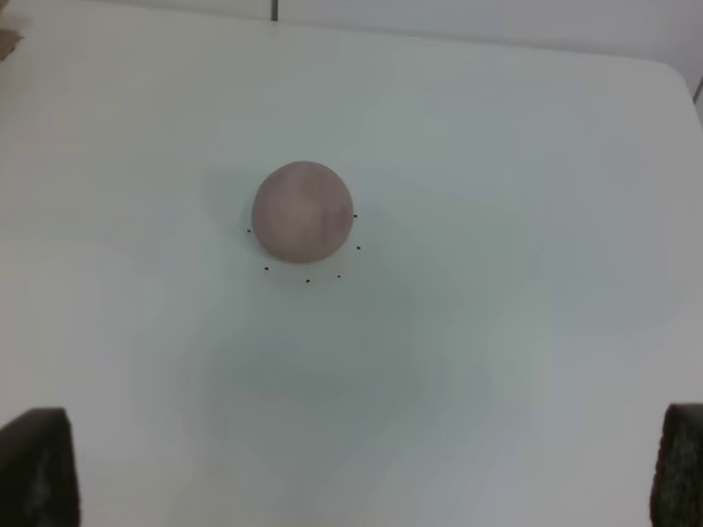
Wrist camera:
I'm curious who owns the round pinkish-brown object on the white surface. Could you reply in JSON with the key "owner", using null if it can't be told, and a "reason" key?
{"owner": null, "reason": "The photo doesn't show who owns it."}
Find which of point (232, 144) and point (40, 334) lies farther from the camera. Reply in plain English.
The farther one is point (232, 144).
Distance of point (493, 236) from the lens in centimeters? No need to be exact. Reply in plain English.
Roughly 53 centimeters.
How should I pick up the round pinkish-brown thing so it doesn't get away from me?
Grip both sides gently.
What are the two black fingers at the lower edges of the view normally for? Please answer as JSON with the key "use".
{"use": "gripping and holding objects"}
Guess how far the point at (303, 211) is from the lens. Report lengths in centimeters. No need to be exact. Reply in plain English.
46 centimeters.
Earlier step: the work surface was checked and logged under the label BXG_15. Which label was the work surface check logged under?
The work surface check was logged under the label BXG_15.
distance camera point (299, 96)
Report lengths in centimeters. No need to be exact. Reply in plain English.
Approximately 62 centimeters.
